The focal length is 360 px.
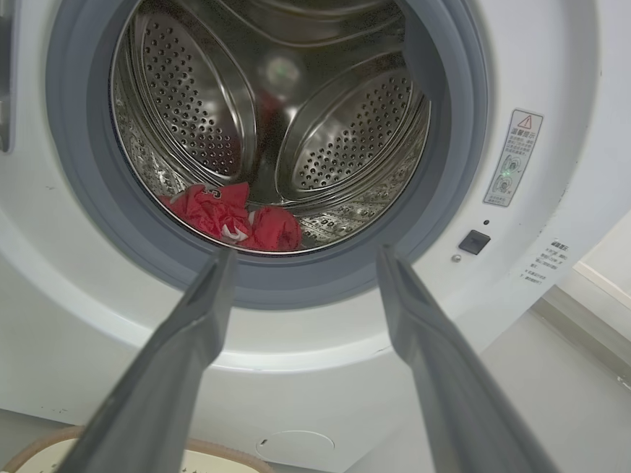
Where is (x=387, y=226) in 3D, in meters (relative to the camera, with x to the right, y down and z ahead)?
(0.075, -0.011, 0.369)

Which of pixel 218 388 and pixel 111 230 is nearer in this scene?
pixel 111 230

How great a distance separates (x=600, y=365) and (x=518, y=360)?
1.785 feet

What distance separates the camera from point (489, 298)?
1.171ft

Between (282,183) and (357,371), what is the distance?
1.552 feet

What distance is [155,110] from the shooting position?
2.112 ft

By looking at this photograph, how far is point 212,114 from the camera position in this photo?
2.205 ft

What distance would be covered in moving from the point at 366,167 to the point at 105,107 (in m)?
0.541

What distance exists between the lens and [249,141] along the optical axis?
713 mm

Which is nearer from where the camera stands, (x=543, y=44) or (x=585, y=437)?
(x=543, y=44)

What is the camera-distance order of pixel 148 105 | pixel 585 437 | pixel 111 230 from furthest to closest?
pixel 585 437 → pixel 148 105 → pixel 111 230

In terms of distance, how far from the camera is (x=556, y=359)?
126.8 cm

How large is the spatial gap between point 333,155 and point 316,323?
0.446 m

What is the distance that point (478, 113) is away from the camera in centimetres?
27.2

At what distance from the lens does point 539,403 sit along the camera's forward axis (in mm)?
1014

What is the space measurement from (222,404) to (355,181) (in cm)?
50.2

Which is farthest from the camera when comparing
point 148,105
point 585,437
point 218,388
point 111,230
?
point 585,437

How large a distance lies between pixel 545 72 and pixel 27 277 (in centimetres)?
47.0

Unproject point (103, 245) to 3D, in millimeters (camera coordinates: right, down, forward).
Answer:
(-198, 8, 328)

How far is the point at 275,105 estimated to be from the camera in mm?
677

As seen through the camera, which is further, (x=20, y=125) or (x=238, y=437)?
(x=238, y=437)

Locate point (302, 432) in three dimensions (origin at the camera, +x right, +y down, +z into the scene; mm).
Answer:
(-18, 271, 489)

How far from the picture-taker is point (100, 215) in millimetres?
309
